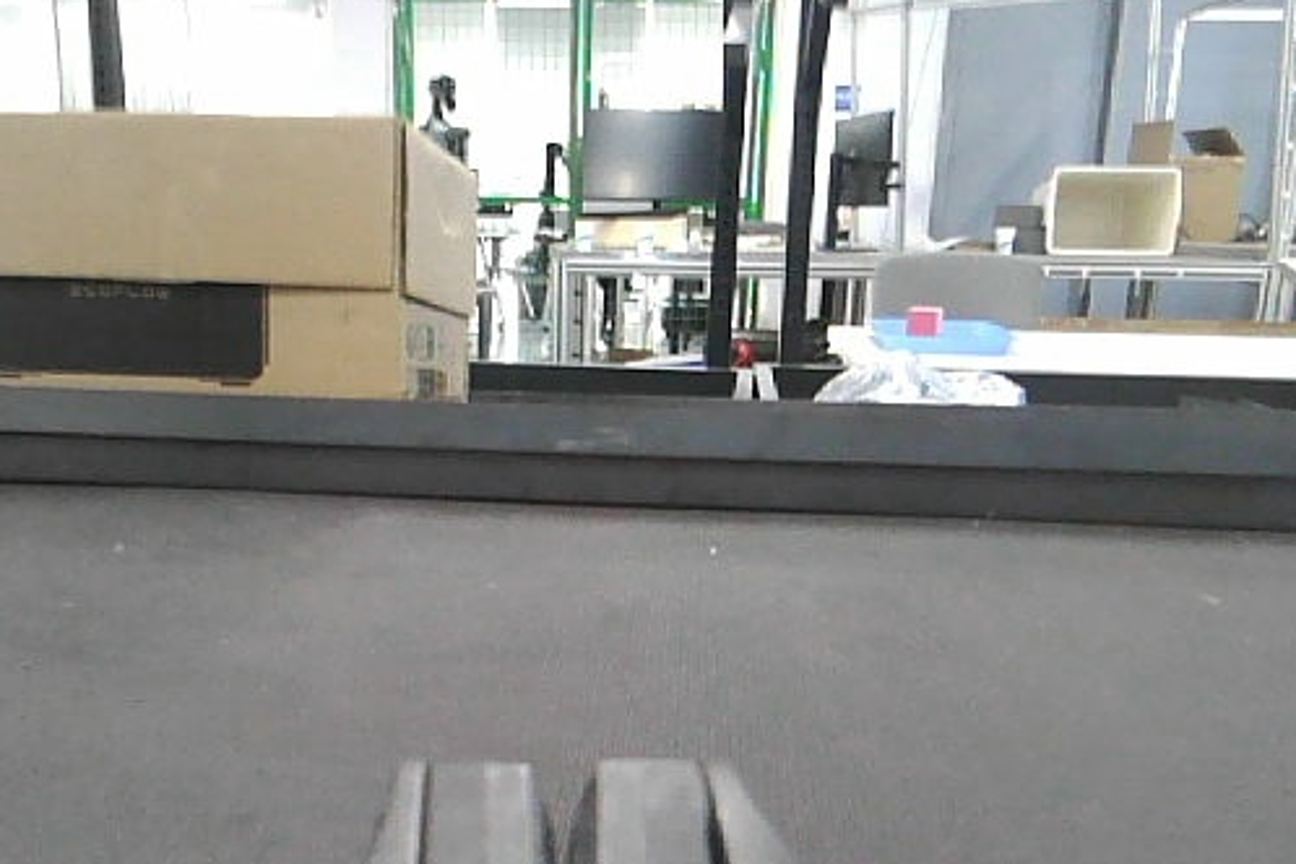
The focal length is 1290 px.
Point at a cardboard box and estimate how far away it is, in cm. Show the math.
Location: (108, 248)
Edges: (153, 387), (159, 116)
Span in the image = √((159 − 153)² + (387 − 116)²) = 271 px
Real span ≈ 21.0 cm
Depth = focal length × real span ÷ span in the image = 1290 × 21.0 ÷ 271 = 100.0 cm
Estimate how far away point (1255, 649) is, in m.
0.70
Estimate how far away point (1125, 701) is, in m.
0.63
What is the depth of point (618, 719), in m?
0.61
